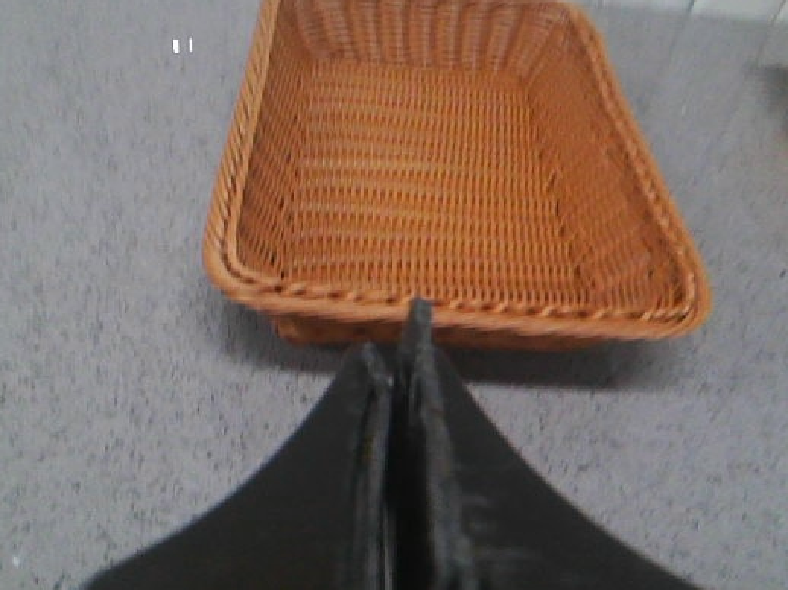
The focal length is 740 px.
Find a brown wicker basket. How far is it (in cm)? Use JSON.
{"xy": [437, 143], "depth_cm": 51.8}
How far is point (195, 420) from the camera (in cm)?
35.0
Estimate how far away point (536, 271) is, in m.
0.432
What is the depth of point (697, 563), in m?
0.330
